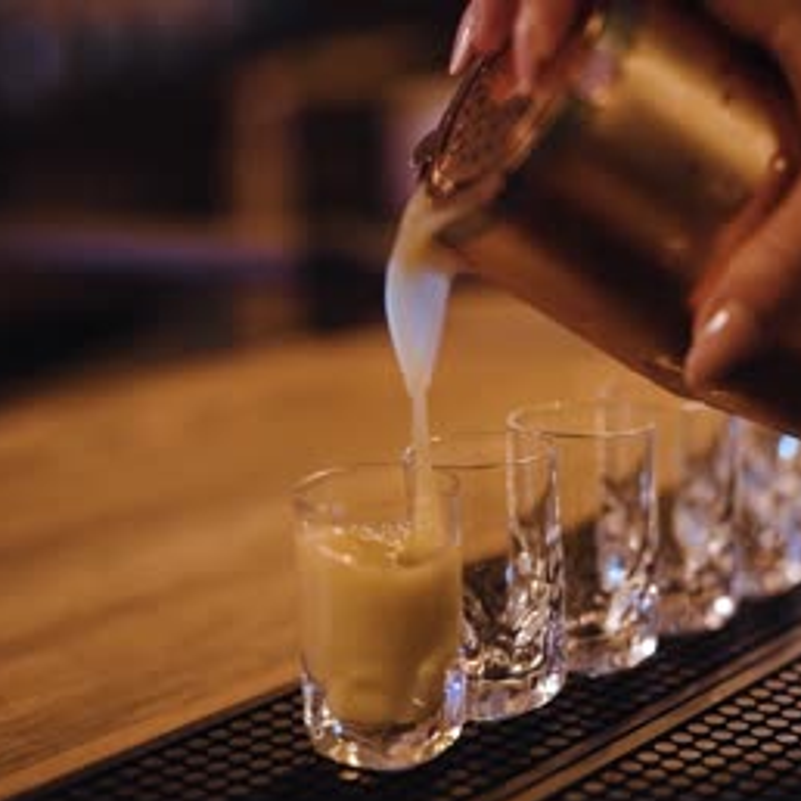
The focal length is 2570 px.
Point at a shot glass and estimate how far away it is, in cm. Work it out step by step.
Position in the image: (380, 616)
Edge pixels: (371, 467), (389, 768)
Apparent span = sqrt((389 - 371)^2 + (768 - 467)^2) = 302 px
Real span: about 6.9 cm
Depth = focal length * real span / apparent span = 2570 * 6.9 / 302 = 58.7 cm
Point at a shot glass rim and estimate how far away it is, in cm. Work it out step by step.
Position in the image: (352, 470)
Edge pixels: (290, 488), (454, 476)
Apparent span = sqrt((454 - 290)^2 + (488 - 476)^2) = 164 px
Real span: about 3.8 cm
Depth = focal length * real span / apparent span = 2570 * 3.8 / 164 = 59.5 cm
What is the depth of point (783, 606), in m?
0.704
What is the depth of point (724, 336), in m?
0.539
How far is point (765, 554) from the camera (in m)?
0.725
